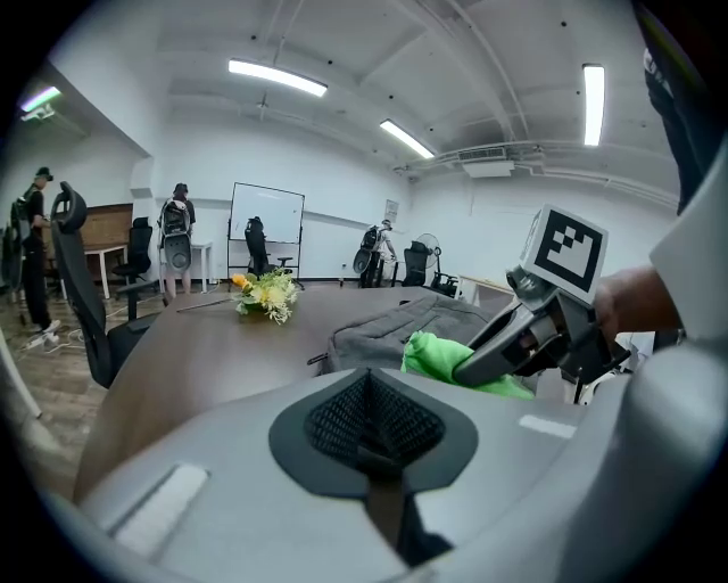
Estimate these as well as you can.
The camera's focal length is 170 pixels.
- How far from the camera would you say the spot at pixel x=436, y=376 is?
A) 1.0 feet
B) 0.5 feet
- B
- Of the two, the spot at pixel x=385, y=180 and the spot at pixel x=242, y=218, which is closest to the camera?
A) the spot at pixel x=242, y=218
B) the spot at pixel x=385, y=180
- A
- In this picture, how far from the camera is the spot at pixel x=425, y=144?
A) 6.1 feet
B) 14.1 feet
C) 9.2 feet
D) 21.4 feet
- C
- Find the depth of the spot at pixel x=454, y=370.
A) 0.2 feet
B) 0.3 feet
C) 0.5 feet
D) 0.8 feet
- C
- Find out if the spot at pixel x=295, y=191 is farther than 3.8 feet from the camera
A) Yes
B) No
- A
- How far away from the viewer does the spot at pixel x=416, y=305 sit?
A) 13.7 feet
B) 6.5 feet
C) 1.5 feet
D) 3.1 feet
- C
